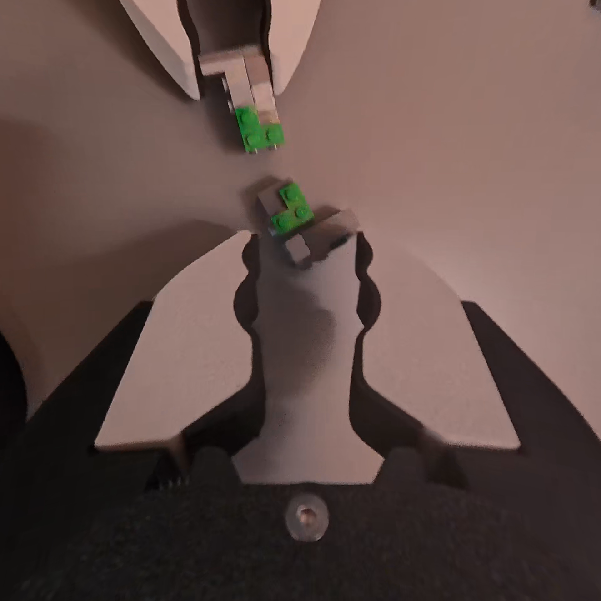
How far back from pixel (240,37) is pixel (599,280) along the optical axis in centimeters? Behind pixel (240,37), at a greater camera distance, sits pixel (599,280), by 4.0 centimeters.
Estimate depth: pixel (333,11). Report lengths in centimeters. The camera sees pixel (333,11) at a depth of 15.1 centimeters.
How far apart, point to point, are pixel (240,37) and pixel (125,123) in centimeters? The estimated distance from pixel (125,123) to pixel (240,37) is 6.2 centimeters.
